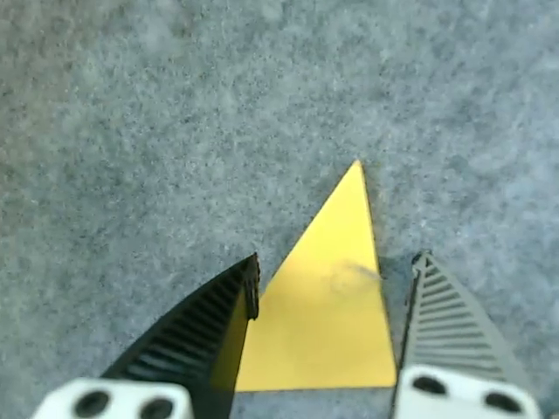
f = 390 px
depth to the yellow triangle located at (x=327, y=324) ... 12.3 cm
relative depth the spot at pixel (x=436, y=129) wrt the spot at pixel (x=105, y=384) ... 3.2 cm
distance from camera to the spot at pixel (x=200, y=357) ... 8.7 cm
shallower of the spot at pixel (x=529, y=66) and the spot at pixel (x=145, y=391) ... The spot at pixel (x=145, y=391)
